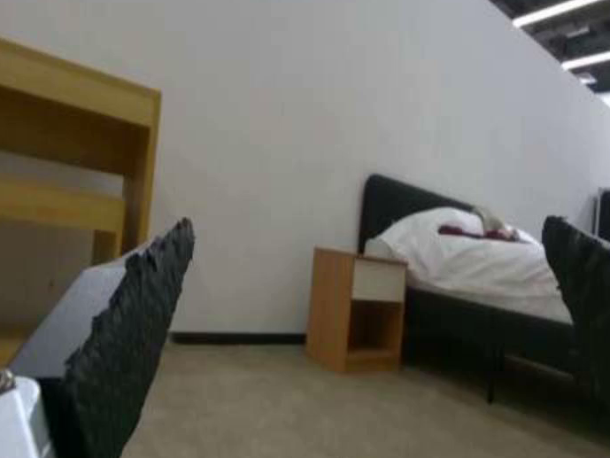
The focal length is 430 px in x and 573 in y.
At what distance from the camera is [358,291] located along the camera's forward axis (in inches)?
77.34

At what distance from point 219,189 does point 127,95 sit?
0.678 meters

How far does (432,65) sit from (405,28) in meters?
0.294

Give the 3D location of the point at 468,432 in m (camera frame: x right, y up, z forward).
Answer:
(0.568, -0.526, 1.437)

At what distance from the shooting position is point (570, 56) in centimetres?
653.2

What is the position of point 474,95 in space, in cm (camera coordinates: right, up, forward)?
(129.2, 76.2, 317.1)

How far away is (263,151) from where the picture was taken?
2242 millimetres

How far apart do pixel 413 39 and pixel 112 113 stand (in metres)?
2.015

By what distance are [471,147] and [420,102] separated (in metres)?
0.600

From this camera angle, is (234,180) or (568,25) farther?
(568,25)

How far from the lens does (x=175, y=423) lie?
1228mm

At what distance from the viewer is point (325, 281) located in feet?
6.818

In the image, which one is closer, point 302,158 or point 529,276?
point 529,276

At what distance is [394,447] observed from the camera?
1.243 metres

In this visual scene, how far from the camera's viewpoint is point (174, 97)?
1994mm

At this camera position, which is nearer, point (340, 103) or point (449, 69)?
point (340, 103)

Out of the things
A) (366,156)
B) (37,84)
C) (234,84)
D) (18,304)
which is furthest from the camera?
(366,156)

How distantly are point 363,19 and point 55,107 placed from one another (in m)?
1.726

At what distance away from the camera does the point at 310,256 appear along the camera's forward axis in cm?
240.9

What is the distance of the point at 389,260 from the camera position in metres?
2.079

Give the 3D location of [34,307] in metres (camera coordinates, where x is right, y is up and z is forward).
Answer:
(-1.031, -0.227, 1.718)

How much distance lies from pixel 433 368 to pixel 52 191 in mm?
1839

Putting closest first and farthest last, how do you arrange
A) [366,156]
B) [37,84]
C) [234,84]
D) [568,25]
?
1. [37,84]
2. [234,84]
3. [366,156]
4. [568,25]
